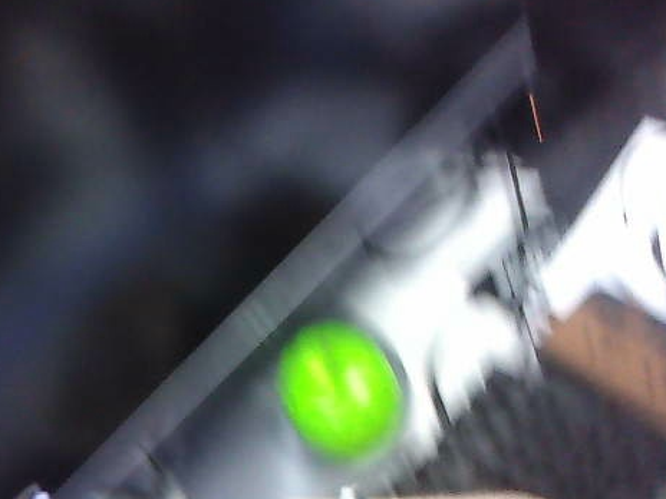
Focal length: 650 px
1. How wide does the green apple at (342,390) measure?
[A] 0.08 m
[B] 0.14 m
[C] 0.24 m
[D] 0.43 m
A
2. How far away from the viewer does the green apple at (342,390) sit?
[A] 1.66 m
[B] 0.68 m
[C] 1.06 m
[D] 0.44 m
D
